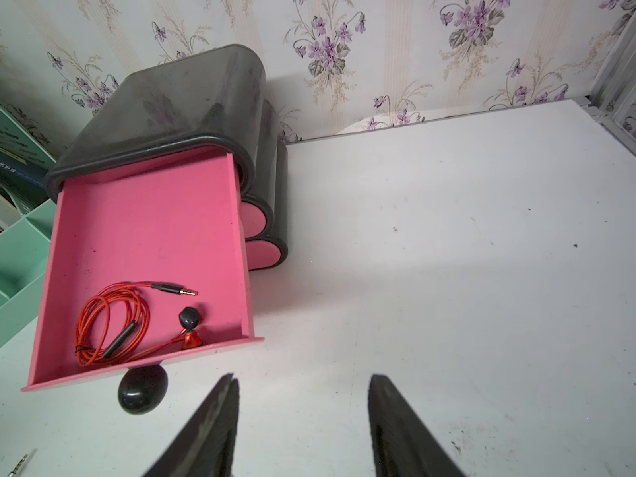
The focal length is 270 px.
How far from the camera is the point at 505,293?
288mm

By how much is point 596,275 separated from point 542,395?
0.444 ft

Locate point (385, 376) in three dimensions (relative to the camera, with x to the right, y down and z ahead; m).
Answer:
(0.023, 0.044, 0.093)

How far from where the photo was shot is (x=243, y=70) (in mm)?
292

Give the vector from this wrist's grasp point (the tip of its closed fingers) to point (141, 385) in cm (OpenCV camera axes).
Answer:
(-11.3, 4.2, 7.7)

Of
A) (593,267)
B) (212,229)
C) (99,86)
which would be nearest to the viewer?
(212,229)

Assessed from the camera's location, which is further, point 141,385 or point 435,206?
point 435,206

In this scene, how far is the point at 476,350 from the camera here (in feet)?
0.856

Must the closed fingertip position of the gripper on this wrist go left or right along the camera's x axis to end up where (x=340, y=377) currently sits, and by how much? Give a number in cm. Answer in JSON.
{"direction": "right", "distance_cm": 2.8}

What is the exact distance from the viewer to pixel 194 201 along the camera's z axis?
9.67 inches

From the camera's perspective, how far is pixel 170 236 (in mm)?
237

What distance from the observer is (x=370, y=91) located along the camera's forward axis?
48.4 cm

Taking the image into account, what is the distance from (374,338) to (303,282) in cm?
10.0

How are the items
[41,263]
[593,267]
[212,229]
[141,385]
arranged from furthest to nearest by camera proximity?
[41,263] > [593,267] > [212,229] > [141,385]

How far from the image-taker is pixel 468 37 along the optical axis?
1.427 feet

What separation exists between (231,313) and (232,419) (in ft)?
0.409

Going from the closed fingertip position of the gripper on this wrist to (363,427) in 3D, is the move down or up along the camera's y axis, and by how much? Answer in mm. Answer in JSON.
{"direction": "down", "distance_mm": 103}

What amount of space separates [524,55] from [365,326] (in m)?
0.486

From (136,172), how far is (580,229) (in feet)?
1.574

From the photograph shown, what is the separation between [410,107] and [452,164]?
159 millimetres

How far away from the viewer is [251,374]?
0.275 m

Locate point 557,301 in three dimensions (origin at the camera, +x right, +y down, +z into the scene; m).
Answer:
(0.230, 0.056, 0.277)

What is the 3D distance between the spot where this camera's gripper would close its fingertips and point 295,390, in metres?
0.188

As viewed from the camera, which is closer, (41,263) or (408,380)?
(408,380)

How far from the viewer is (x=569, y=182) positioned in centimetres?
35.8

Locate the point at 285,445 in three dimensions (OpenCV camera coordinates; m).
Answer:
(-0.029, 0.171, 0.236)

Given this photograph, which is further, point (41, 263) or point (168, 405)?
point (41, 263)
